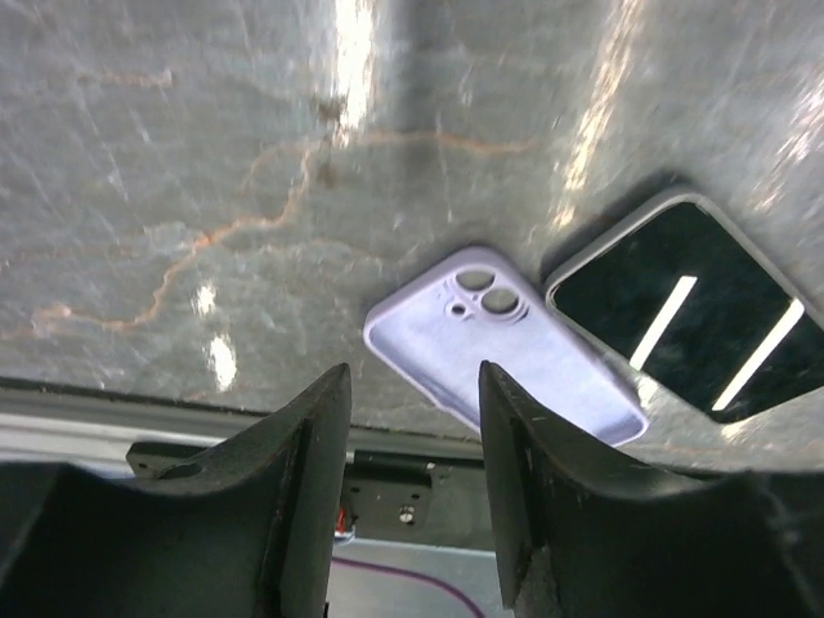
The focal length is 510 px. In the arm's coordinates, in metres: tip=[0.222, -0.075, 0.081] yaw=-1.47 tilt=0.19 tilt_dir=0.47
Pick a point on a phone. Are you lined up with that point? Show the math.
Phone: at (674, 290)
Spot straight below the gripper: (427, 237)
Gap right in the picture ~ 0.100 m
Gap up in the picture ~ -0.015 m
Picture right, in the arm's axes = (cos(yaw), sin(yaw)) = (cos(-1.47), sin(-1.47)) = (0.101, -0.995)
Picture up, in the arm's axes = (-sin(yaw), cos(yaw)) = (0.995, 0.101)
Move = gap right * picture right + gap up * picture up = 0.100 * (0.101, -0.995) + (-0.015) * (0.995, 0.101) = (-0.005, -0.101) m
Target = tip + move = (0.222, -0.075) + (-0.005, -0.101) = (0.217, -0.176) m
Length of the move = sqrt((-0.005)**2 + (-0.101)**2) = 0.101 m
Lined up (within 0.02 m)? 0.101 >= 0.02, so no
